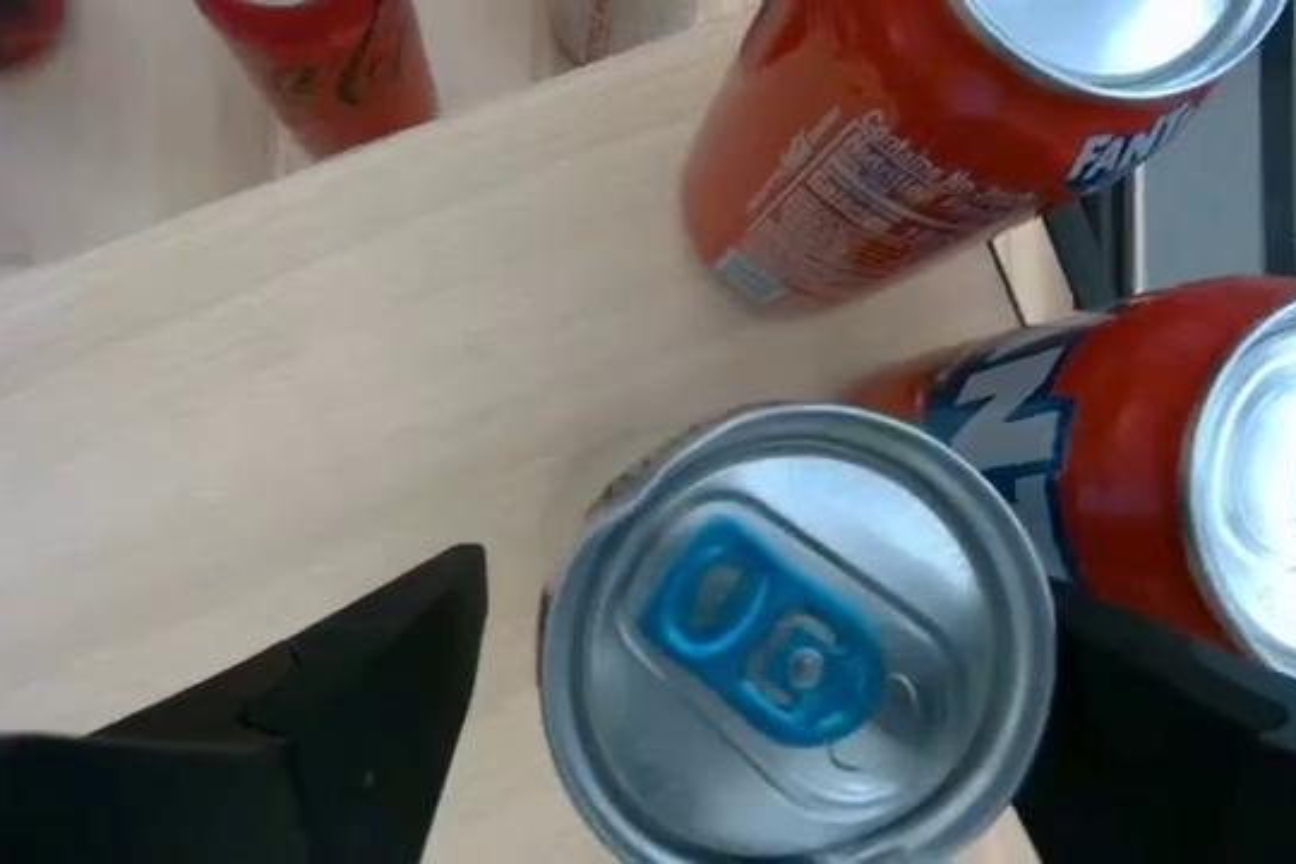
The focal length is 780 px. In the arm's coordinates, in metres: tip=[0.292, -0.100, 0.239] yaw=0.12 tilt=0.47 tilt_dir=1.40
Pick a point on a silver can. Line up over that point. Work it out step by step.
Silver can: pixel (798, 644)
Where the gripper would land: (718, 568)
Offset right in the picture ≈ 0.000 m
Offset up in the picture ≈ -0.005 m
Picture right, in the arm's axes = (cos(yaw), sin(yaw)) = (cos(0.12), sin(0.12)) = (0.993, 0.120)
Picture up, in the arm's axes = (-sin(yaw), cos(yaw)) = (-0.120, 0.993)
Move = offset right × picture right + offset up × picture up = 0.000 × (0.993, 0.120) + (-0.005) × (-0.120, 0.993) = (0.001, -0.005) m
New position = tip + move = (0.292, -0.100) + (0.001, -0.005) = (0.293, -0.105) m
Distance to move = √(0.001² + (-0.005)²) = 0.005 m
Lined up before the move (within 0.02 m)? 0.005 < 0.02, so yes
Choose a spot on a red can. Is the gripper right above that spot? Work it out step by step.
Red can: pixel (332, 51)
Where the gripper would land: (718, 568)
Offset right in the picture ≈ -0.091 m
Offset up in the picture ≈ 0.150 m
Picture right, in the arm's axes = (cos(yaw), sin(yaw)) = (cos(0.12), sin(0.12)) = (0.993, 0.120)
Picture up, in the arm's axes = (-sin(yaw), cos(yaw)) = (-0.120, 0.993)
Move = offset right × picture right + offset up × picture up = -0.091 × (0.993, 0.120) + 0.150 × (-0.120, 0.993) = (-0.108, 0.138) m
New position = tip + move = (0.292, -0.100) + (-0.108, 0.138) = (0.184, 0.038) m
Distance to move = √((-0.108)² + 0.138²) = 0.175 m
Lined up (within 0.02 m)? 0.175 ≥ 0.02, so no
